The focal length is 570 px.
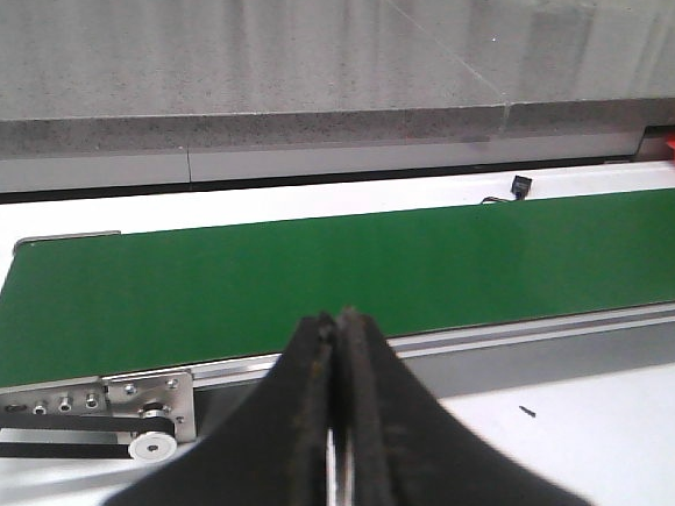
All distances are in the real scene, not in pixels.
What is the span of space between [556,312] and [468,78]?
1.349 ft

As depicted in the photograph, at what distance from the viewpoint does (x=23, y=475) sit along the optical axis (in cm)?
37.0

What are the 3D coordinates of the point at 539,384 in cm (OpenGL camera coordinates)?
(15.7, -10.2, -45.5)

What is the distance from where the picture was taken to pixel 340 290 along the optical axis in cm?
42.5

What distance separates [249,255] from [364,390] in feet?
1.225

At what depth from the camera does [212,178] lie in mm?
659

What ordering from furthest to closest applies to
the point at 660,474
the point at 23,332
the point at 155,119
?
the point at 155,119 > the point at 660,474 > the point at 23,332

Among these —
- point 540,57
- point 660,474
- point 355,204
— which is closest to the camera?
point 660,474

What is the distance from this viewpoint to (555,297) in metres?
0.430

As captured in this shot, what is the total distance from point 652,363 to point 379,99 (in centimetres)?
38.2

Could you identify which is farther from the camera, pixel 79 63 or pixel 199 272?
pixel 79 63

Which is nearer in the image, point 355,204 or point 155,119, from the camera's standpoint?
point 155,119

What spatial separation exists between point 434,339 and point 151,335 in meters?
0.190

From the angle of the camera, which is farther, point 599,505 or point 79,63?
point 79,63

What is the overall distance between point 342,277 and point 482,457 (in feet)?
1.206

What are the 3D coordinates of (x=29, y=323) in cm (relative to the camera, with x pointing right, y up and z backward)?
(-20.3, -4.6, -38.1)

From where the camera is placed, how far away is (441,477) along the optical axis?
6.4cm

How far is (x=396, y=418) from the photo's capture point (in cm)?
7.9

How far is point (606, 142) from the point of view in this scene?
75.4 cm

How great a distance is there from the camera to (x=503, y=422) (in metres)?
0.425

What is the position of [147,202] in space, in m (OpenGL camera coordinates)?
(-0.210, 0.055, -0.628)

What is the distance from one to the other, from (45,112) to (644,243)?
1.899 ft

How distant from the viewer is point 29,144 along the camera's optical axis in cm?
57.7
